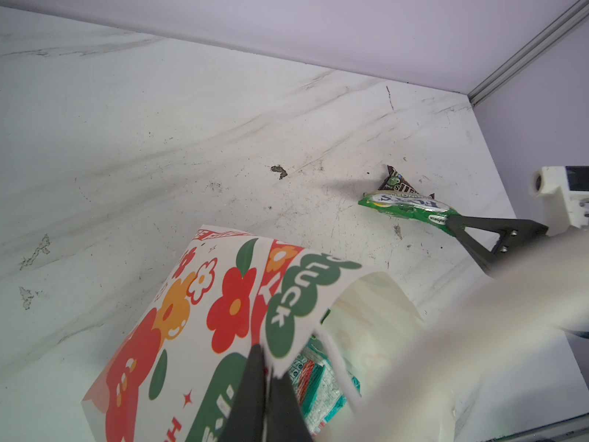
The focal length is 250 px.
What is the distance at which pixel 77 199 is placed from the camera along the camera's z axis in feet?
1.07

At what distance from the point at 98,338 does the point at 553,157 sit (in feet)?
3.11

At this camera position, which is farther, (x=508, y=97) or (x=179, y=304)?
(x=508, y=97)

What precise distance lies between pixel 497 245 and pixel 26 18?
802 millimetres

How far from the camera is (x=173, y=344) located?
5.30 inches

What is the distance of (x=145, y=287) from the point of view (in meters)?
0.33

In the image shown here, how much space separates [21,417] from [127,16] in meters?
0.61

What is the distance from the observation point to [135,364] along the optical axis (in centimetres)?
15.1

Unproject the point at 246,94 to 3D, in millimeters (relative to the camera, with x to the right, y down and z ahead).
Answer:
(-99, -239, 492)

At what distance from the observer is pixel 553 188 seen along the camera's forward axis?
1.041 ft

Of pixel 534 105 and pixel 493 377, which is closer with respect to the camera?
pixel 493 377

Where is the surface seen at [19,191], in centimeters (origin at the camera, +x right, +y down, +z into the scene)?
(-38.2, -3.9, 30.4)

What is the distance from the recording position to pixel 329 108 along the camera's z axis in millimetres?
558

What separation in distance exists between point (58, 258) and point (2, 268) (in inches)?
2.35

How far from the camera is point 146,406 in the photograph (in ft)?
0.41

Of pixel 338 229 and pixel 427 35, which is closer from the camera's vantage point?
pixel 338 229

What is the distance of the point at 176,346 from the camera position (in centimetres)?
13.1

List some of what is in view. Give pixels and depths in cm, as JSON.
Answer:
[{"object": "paper bag", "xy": [206, 306], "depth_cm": 13.3}]
